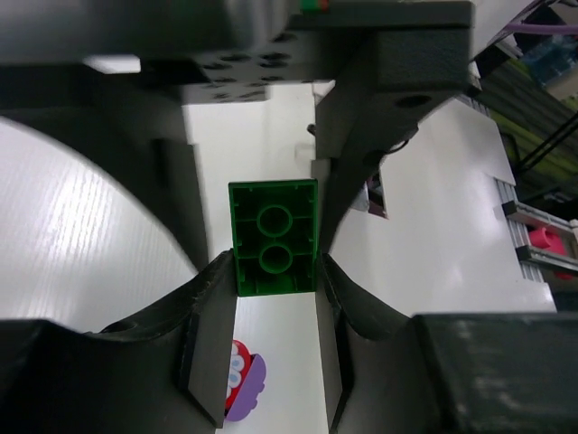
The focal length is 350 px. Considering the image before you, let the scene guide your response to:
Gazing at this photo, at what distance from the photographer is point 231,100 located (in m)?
0.157

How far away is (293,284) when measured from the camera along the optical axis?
0.477ft

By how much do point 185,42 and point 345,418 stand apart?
86 millimetres

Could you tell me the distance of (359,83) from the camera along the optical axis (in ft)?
0.284

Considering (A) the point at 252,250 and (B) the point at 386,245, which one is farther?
(B) the point at 386,245

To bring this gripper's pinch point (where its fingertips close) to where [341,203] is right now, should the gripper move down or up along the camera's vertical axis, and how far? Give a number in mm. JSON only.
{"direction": "up", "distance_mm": 24}

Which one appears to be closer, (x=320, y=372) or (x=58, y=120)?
(x=58, y=120)

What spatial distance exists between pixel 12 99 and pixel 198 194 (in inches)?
3.65

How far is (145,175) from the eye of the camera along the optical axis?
0.370ft

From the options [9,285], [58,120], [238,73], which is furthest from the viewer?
[9,285]

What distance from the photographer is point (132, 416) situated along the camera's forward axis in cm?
5.5

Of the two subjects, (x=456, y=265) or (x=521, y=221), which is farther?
(x=521, y=221)

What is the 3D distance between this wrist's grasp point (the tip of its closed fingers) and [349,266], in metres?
0.353

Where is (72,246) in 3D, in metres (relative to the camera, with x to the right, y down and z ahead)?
(-0.203, 0.027, 0.325)

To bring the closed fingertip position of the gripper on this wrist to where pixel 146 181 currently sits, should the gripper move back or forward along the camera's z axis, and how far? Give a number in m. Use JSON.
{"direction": "back", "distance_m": 0.034}

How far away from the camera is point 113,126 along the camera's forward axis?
0.289 ft

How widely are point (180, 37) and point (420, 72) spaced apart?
0.049 m

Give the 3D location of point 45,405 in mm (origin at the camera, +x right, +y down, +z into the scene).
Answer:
(-26, 20, 37)

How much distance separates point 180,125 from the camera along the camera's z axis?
0.480ft

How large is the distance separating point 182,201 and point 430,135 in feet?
2.336

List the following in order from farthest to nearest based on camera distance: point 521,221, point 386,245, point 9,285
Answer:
point 521,221
point 386,245
point 9,285

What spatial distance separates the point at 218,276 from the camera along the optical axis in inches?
4.51

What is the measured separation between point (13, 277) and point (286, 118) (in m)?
0.389

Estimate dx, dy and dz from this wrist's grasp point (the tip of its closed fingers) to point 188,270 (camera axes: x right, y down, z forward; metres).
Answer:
(-0.103, 0.038, 0.224)

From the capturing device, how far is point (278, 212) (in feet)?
0.456

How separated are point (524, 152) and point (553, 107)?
1.557 meters

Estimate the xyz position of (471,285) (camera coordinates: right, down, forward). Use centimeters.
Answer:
(31.6, 12.0, 61.9)
